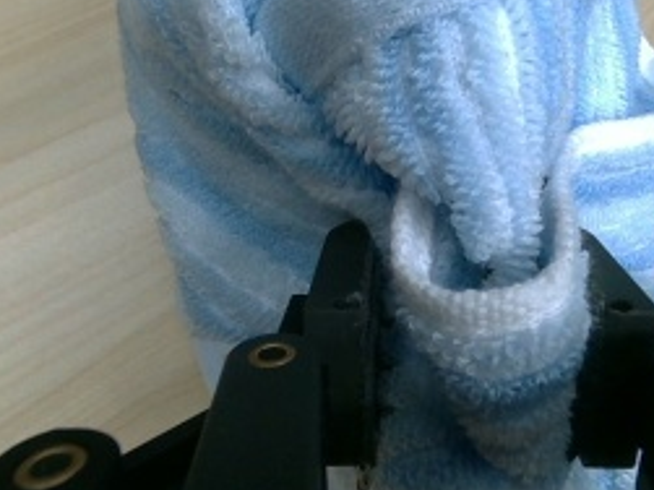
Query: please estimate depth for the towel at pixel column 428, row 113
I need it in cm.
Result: Depth: 8.0 centimeters.
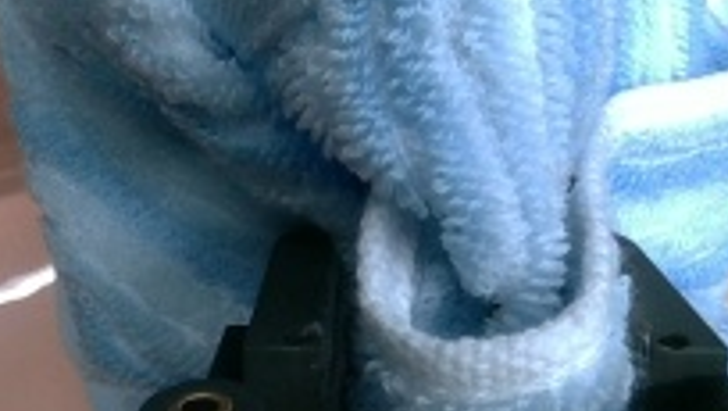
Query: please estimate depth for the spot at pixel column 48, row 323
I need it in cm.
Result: Depth: 27.8 centimeters.
